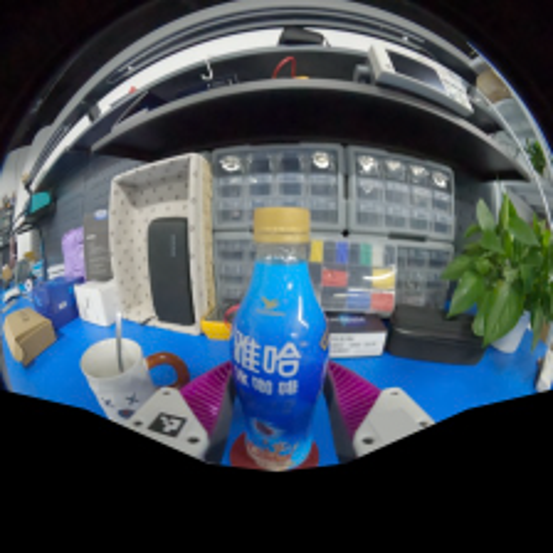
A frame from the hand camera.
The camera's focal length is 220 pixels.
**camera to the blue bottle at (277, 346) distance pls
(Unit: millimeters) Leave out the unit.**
91

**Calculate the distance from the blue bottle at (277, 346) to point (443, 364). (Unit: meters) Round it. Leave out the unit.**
0.36

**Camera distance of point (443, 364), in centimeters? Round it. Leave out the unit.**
26

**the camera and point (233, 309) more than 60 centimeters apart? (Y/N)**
N

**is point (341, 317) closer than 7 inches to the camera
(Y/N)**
N

